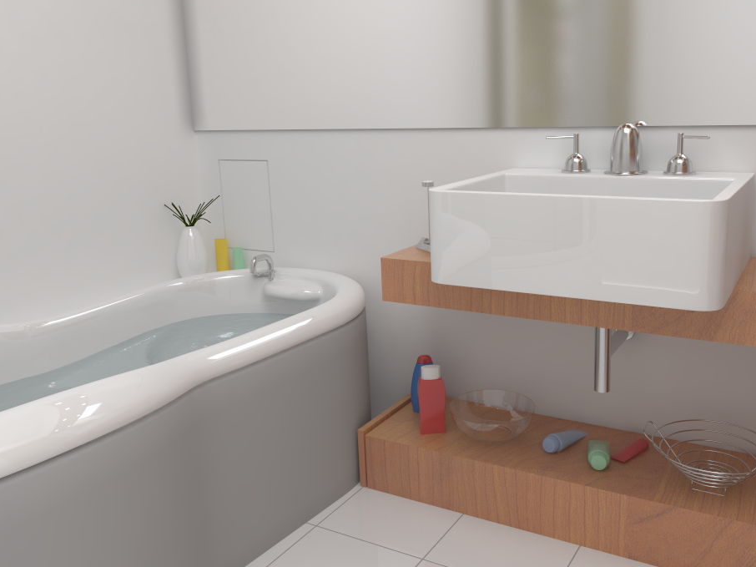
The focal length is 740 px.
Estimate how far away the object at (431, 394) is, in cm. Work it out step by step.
Opposite edges: (430, 364), (433, 433)
Real span ≈ 20.3 cm
Span in the image = √((433 − 430)² + (433 − 364)²) = 69 px
Distance from the camera = focal length × real span / span in the image = 740 × 20.3 / 69 = 217.7 cm
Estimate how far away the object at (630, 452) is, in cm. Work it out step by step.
Opposite edges: (616, 460), (647, 440)
Real span ≈ 10.3 cm
Span in the image = √((647 − 616)² + (460 − 440)²) = 37 px
Distance from the camera = focal length × real span / span in the image = 740 × 10.3 / 37 = 206.0 cm
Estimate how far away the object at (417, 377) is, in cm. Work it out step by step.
Opposite edges: (427, 354), (413, 410)
Real span ≈ 18.0 cm
Span in the image = √((427 − 413)² + (410 − 354)²) = 58 px
Distance from the camera = focal length × real span / span in the image = 740 × 18.0 / 58 = 229.7 cm
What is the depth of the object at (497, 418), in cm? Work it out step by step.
Opposite edges: (450, 410), (534, 410)
Real span ≈ 24.3 cm
Span in the image = 534 − 450 = 84 px
Distance from the camera = focal length × real span / span in the image = 740 × 24.3 / 84 = 214.1 cm
